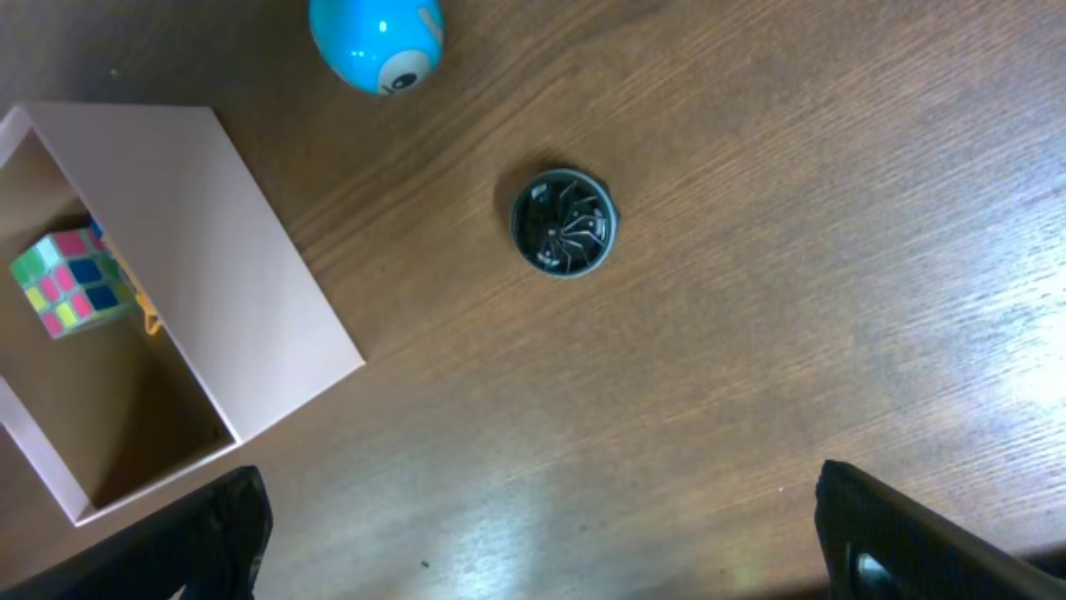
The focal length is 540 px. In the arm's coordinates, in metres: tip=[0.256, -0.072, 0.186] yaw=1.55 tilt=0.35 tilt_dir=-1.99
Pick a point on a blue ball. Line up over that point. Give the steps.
Blue ball: at (378, 35)
Spot straight below the gripper: (654, 259)
Gap right in the picture: about -0.116 m
Gap up in the picture: about 0.102 m
Picture right, in the arm's axes = (cos(yaw), sin(yaw)) = (cos(1.55), sin(1.55)) = (0.021, 1.000)
Picture up, in the arm's axes = (-sin(yaw), cos(yaw)) = (-1.000, 0.021)
Move = gap right * picture right + gap up * picture up = -0.116 * (0.021, 1.000) + 0.102 * (-1.000, 0.021) = (-0.104, -0.114) m
Goal = tip + move = (0.256, -0.072) + (-0.104, -0.114) = (0.152, -0.186) m
Distance to move = sqrt((-0.104)^2 + (-0.114)^2) = 0.154 m
Lined up before moving (within 0.02 m)? 0.154 >= 0.02, so no
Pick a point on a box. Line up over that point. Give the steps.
Box: at (130, 405)
Spot straight below the gripper: (654, 259)
Gap right in the picture: about -0.363 m
Gap up in the picture: about -0.129 m
Picture right, in the arm's axes = (cos(yaw), sin(yaw)) = (cos(1.55), sin(1.55)) = (0.021, 1.000)
Picture up, in the arm's axes = (-sin(yaw), cos(yaw)) = (-1.000, 0.021)
Move = gap right * picture right + gap up * picture up = -0.363 * (0.021, 1.000) + (-0.129) * (-1.000, 0.021) = (0.121, -0.366) m
Goal = tip + move = (0.256, -0.072) + (0.121, -0.366) = (0.377, -0.438) m
Distance to move = sqrt(0.121^2 + (-0.366)^2) = 0.385 m
Lined up before moving (within 0.02 m)? 0.385 >= 0.02, so no
